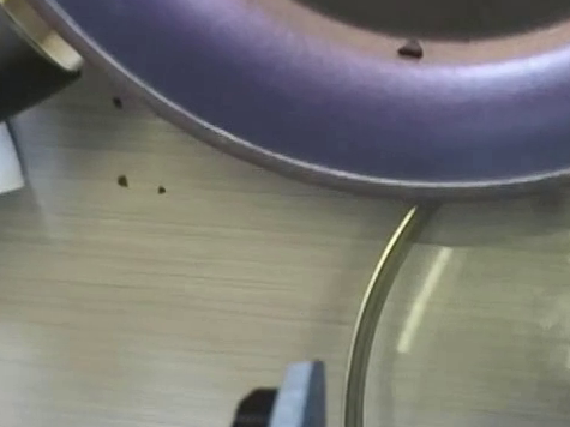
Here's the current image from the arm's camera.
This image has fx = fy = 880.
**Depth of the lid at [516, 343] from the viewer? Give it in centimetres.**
About 32 cm.

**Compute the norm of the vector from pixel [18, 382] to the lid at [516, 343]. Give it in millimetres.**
~213 mm

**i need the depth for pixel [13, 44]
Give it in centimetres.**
About 30 cm.

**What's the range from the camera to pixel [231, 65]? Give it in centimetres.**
About 30 cm.

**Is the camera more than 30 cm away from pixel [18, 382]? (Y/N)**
Y

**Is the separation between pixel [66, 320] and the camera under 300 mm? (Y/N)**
N

